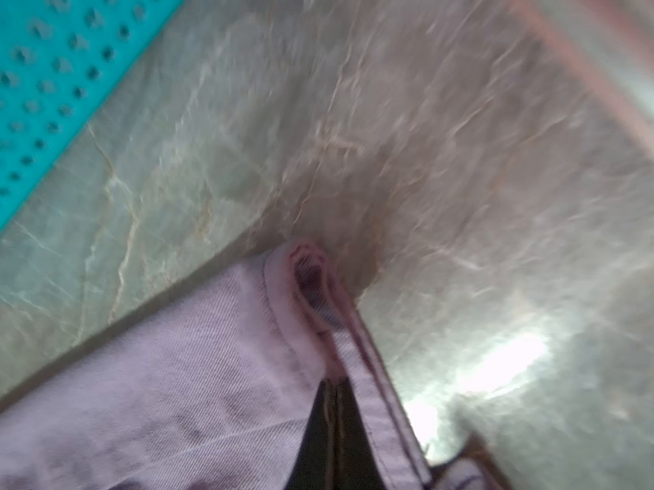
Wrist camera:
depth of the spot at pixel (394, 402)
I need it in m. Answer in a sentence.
The estimated depth of the spot at pixel (394, 402) from the camera is 0.130 m.

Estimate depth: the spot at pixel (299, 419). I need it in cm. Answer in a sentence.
In camera coordinates, the spot at pixel (299, 419) has a depth of 13.5 cm.

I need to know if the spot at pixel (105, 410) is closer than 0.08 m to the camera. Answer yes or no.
no

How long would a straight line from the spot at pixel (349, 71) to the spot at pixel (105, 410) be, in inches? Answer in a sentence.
Measured in 3D, the distance from the spot at pixel (349, 71) to the spot at pixel (105, 410) is 7.8 in.

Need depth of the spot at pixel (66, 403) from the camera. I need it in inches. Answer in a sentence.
Seen from the camera, the spot at pixel (66, 403) lies at a depth of 6.3 in.

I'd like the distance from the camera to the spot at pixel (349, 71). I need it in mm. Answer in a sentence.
The spot at pixel (349, 71) has a depth from the camera of 117 mm.

